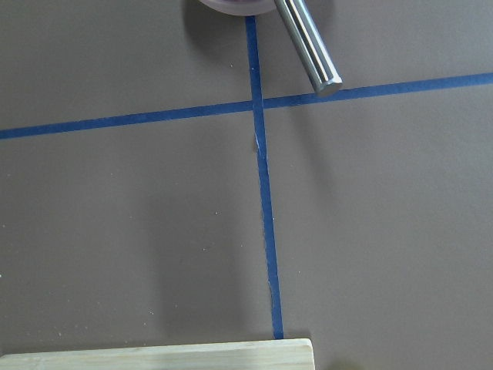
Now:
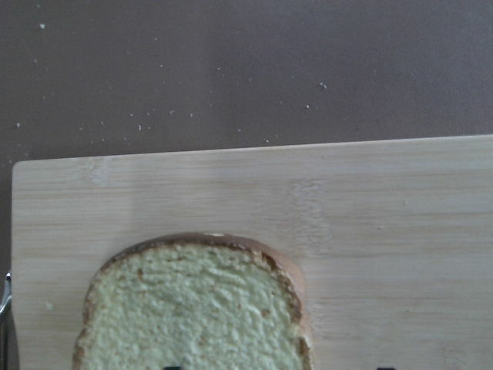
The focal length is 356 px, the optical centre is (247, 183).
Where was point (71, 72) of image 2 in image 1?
[19, 302]
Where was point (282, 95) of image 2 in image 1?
[132, 317]
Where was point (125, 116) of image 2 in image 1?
[51, 327]
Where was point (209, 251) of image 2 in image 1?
out of view
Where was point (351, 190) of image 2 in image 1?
out of view
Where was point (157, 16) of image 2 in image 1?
[63, 272]
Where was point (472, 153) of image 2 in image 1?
[215, 357]
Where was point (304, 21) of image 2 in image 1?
[141, 278]
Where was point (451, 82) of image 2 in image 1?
[214, 311]
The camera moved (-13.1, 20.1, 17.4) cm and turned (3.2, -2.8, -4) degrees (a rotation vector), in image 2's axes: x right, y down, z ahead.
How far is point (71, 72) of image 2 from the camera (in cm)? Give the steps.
In image 1: (19, 302)
Lens distortion: small
Corrected for the turn = (19, 302) rotated by (-3.2, 2.8, 4) degrees = (31, 305)
Shift in y = 305 - 72 = 233 px
Pixels from centre = 305 - 183 = 122 px
Depth = (focal length · move down - pixels from centre · move ahead) / shift = (356 · 20.1 - 122 · 17.4) / 233 = (7155.6 - 2122.8) / 233 = 5032.8 / 233 = 21.6 cm
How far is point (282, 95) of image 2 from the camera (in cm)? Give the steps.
In image 1: (132, 317)
Lens distortion: small
Corrected for the turn = (132, 317) rotated by (-3.2, 2.8, 4) degrees = (139, 330)
Shift in y = 330 - 95 = 235 px
Pixels from centre = 330 - 183 = 147 px
Depth = (focal length · move down - pixels from centre · move ahead) / shift = (356 · 20.1 - 147 · 17.4) / 235 = (7155.6 - 2557.8) / 235 = 4597.8 / 235 = 19.6 cm
